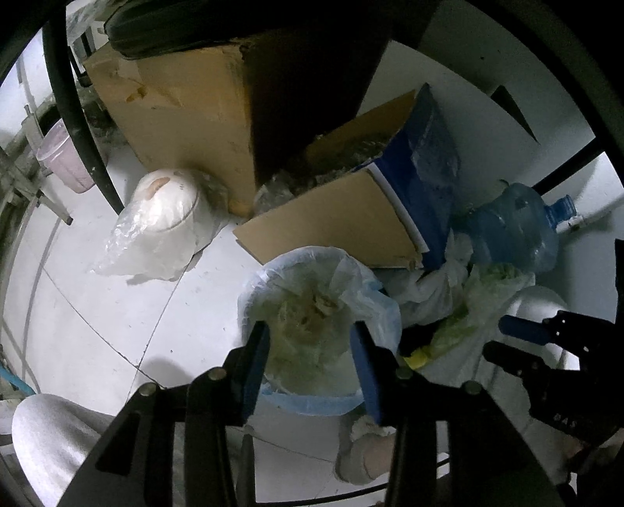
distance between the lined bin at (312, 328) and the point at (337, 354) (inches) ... 2.7
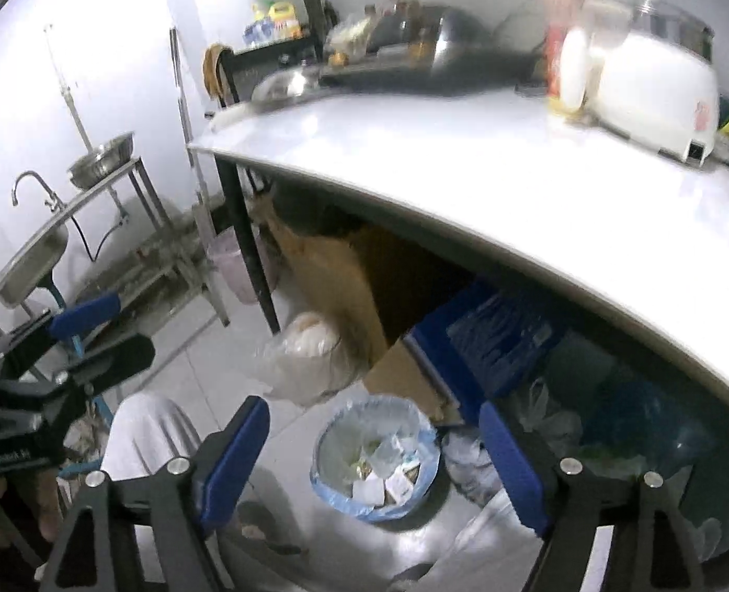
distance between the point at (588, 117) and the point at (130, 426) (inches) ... 29.5
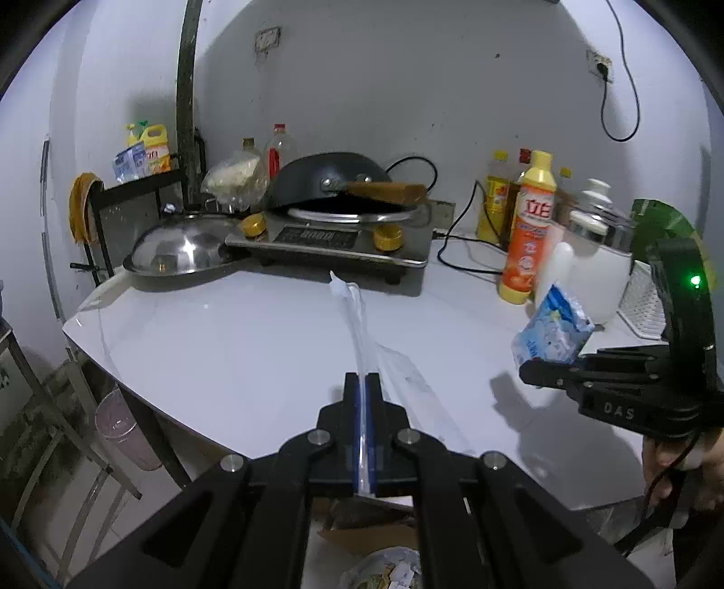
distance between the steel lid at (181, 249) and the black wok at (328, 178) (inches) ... 12.2
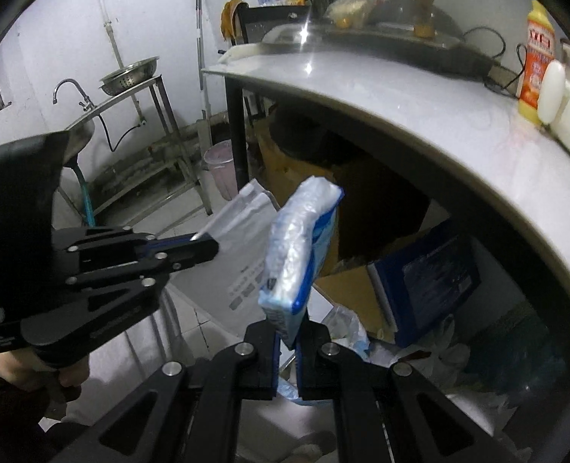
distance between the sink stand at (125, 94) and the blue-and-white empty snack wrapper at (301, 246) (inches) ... 37.1
